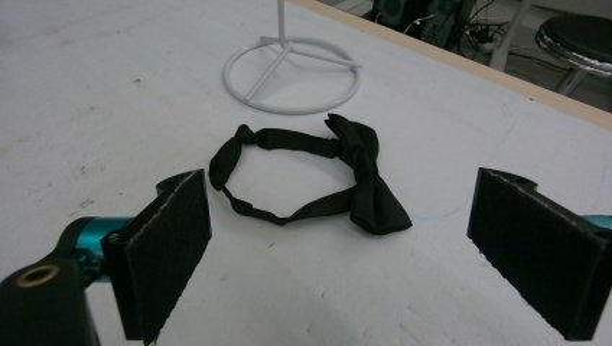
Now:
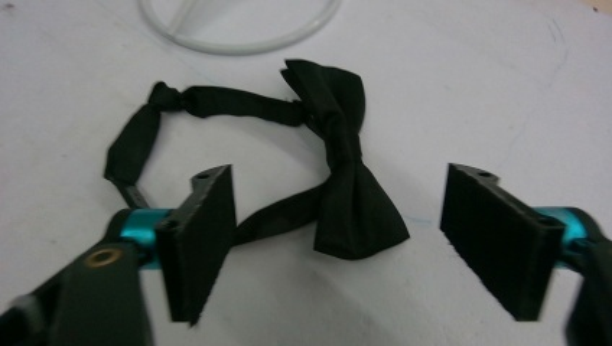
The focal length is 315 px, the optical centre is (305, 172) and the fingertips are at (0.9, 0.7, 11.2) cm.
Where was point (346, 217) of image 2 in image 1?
[369, 205]
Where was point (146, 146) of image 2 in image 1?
[233, 162]
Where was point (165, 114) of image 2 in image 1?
[244, 145]
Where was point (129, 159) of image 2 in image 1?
[223, 168]
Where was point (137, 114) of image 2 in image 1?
[228, 142]
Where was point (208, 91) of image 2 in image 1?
[274, 131]
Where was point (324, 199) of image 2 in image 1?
[354, 196]
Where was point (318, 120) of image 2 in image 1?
[348, 150]
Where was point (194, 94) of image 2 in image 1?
[264, 133]
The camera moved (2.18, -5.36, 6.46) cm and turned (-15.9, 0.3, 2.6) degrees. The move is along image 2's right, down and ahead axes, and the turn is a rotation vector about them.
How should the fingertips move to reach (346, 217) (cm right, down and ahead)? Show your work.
In image 1: (369, 205)
Lens distortion: small
Without the rotation = (369, 205) rotated by (15.9, -0.3, -2.6) degrees = (367, 114)
Disparity in y = 114 - 217 = -103 px
Pixels from centre = 114 - 172 = -58 px
Depth = (focal length * move down - pixels from centre * move ahead) / disparity = (315 * (-5.36) - (-58) * 6.46) / (-103) = (-1688.4 - (-374.68)) / (-103) = -1313.72 / (-103) = 12.8 cm
Right of the camera = (x - centre x) * depth / focal length = (346 - 305) * 12.8 / 315 = 1.7 cm
Down from the camera = (y - centre y) * depth / focal length = (217 - 172) * 12.8 / 315 = 1.8 cm
From the fingertips = (right, down, depth) - fingertips = (1.7, 1.8, 12.8) - (0.9, 0.7, 11.2) = (0.8, 1.1, 1.6) cm
Is that point where the fingertips would close? maybe
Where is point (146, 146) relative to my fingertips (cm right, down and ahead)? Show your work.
In image 1: (233, 162)
Lens distortion: small
Without the rotation = (233, 162) rotated by (15.9, -0.3, -2.6) degrees = (225, 75)
Disparity in x = 225 - 146 = 79 px
Pixels from centre = 225 - 305 = -80 px
Depth = (focal length * move right - pixels from centre * move ahead) / disparity = (315 * 2.18 - (-80) * 6.46) / 79 = (686.7 - (-516.8)) / 79 = 1203.5 / 79 = 15.2 cm
Right of the camera = (x - centre x) * depth / focal length = (146 - 305) * 15.2 / 315 = -7.7 cm
Down from the camera = (y - centre y) * depth / focal length = (146 - 172) * 15.2 / 315 = -1.3 cm
From the fingertips = (right, down, depth) - fingertips = (-7.7, -1.3, 15.2) - (0.9, 0.7, 11.2) = (-8.6, -2.0, 4.0) cm
Is that point where the fingertips would close? no
